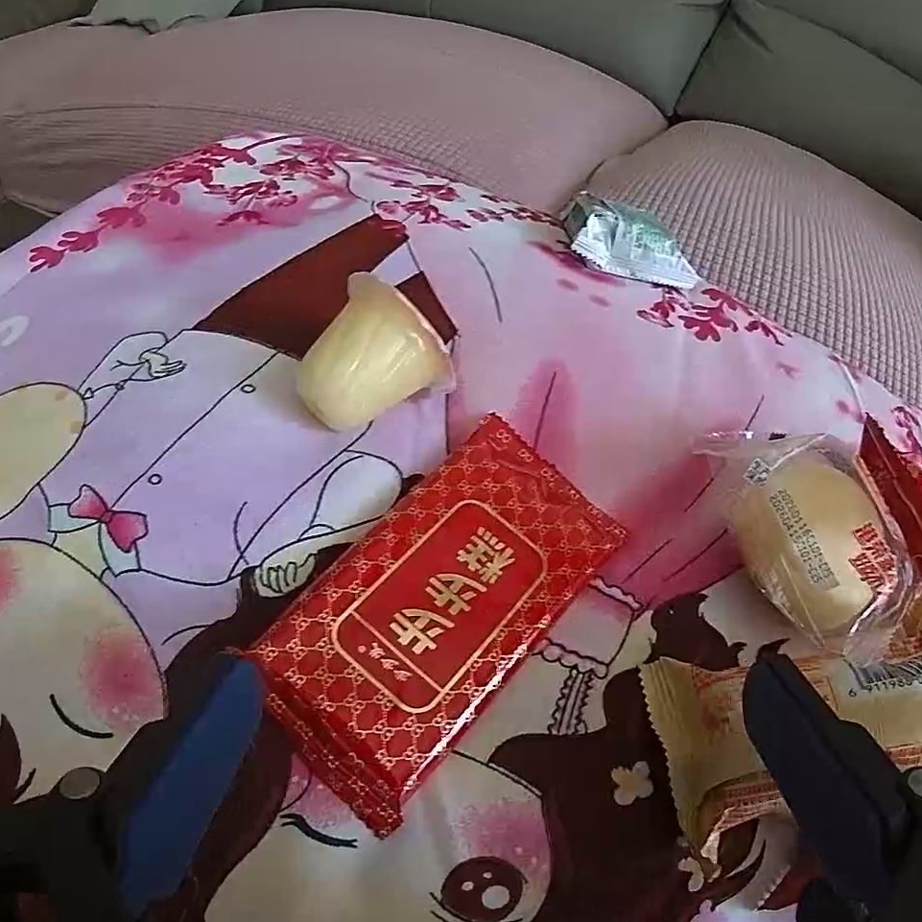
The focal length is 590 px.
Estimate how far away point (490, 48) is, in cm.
60.3
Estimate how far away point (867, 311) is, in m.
0.34
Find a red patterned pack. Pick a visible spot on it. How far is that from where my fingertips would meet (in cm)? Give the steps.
Where the fingertips would meet: pixel (497, 647), depth ≈ 13.1 cm
Red patterned pack: pixel (391, 653), depth ≈ 14.2 cm
Ahead = object depth − fingertip depth = 14.2 − 13.1 = 1.1 cm
Right of the fingertips ≈ -2.6 cm
Down from the fingertips ≈ 0.5 cm
Straight-line distance = √(ahead² + right² + down²) = √(1.1² + (-2.6)² + 0.5²) = 2.9 cm
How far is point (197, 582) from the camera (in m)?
0.14
